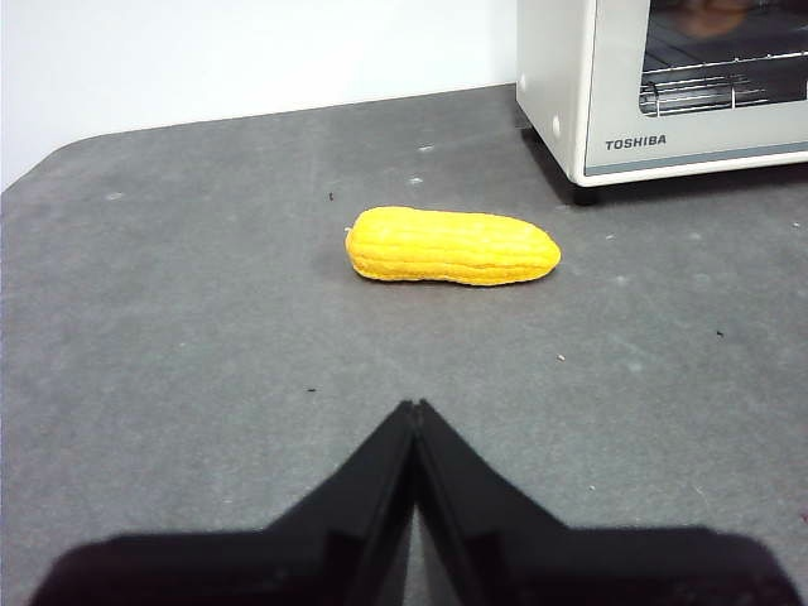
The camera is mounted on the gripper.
Relative to my gripper, is the yellow corn cob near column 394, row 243 on the left or the right?
A. right
B. left

B

How far forward of the tool tip is the yellow corn cob, along the tool axis?
A. 0.172m
B. 0.342m
C. 0.243m
D. 0.122m

C

